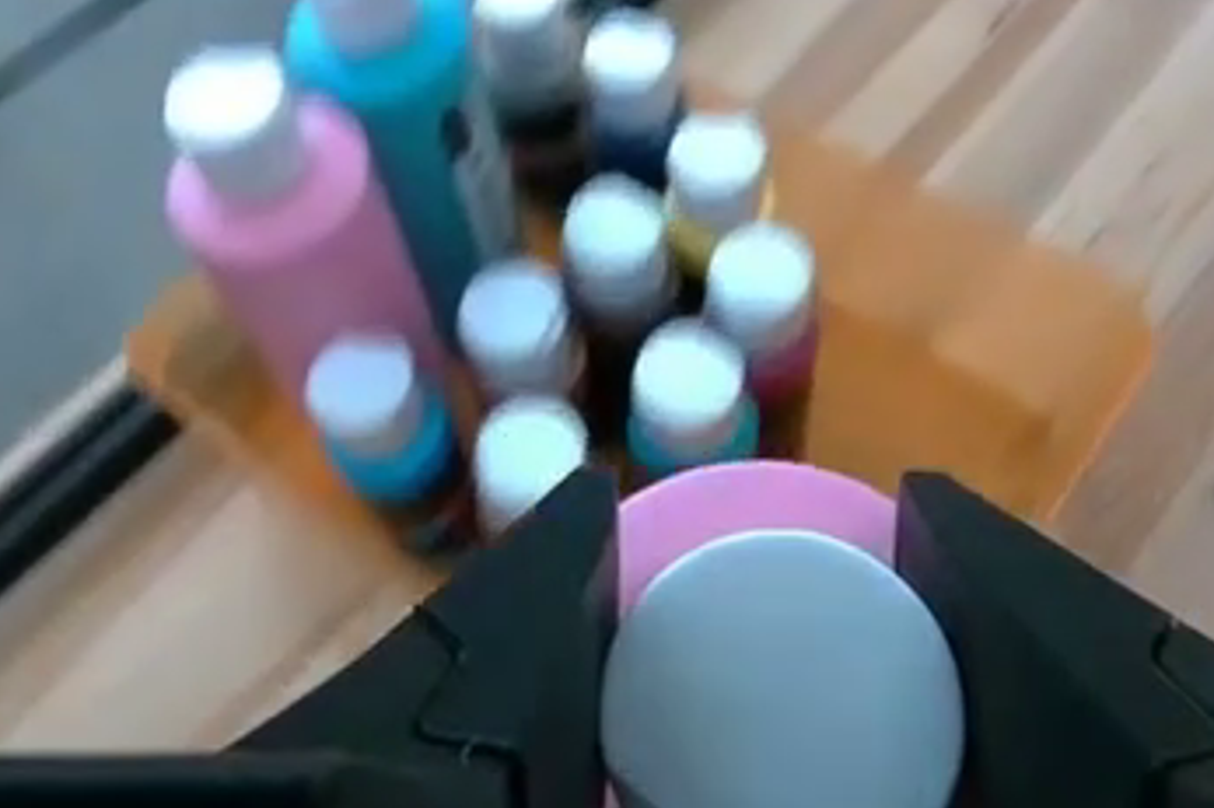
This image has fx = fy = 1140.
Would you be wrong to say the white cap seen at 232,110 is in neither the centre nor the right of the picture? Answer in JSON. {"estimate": "no"}
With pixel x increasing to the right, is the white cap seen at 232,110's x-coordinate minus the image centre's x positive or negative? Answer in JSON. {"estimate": "negative"}
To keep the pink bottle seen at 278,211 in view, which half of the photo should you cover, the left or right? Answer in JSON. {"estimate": "right"}
